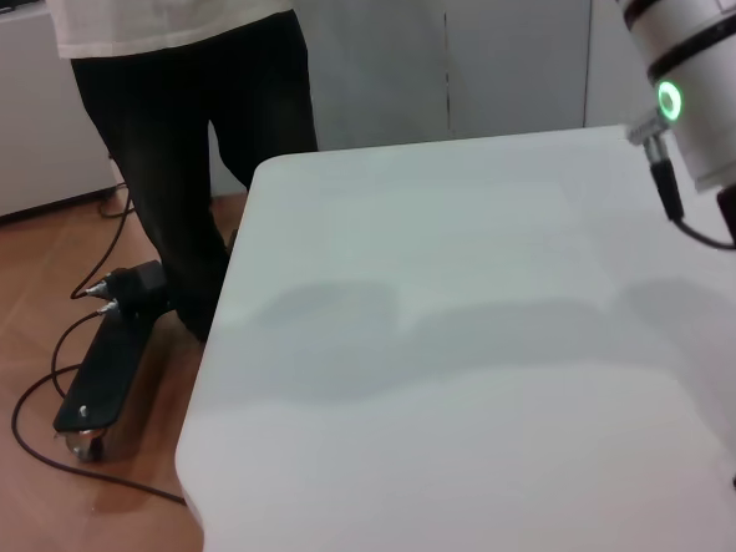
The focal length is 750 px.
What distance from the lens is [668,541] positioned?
0.33 m

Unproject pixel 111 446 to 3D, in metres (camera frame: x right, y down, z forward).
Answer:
(-0.486, 0.324, 1.443)

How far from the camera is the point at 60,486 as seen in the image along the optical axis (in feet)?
4.49

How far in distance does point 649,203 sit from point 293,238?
0.881 ft

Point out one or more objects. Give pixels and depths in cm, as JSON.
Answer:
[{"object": "person", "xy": [191, 107], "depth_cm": 133.3}]

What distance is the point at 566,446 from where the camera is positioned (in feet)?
1.23

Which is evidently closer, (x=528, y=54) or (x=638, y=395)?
(x=638, y=395)

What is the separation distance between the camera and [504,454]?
1.231ft

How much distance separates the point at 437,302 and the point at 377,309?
0.04 m

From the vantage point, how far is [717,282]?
18.71 inches

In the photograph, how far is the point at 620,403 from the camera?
15.66 inches

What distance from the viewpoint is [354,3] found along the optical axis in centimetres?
181.7

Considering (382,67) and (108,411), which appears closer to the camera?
(108,411)

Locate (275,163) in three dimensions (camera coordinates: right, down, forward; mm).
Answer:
(-85, -104, 696)

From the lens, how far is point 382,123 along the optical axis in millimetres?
1985

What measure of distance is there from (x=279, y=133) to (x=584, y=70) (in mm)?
881

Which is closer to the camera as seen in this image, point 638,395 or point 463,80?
point 638,395

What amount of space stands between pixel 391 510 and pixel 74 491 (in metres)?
1.17
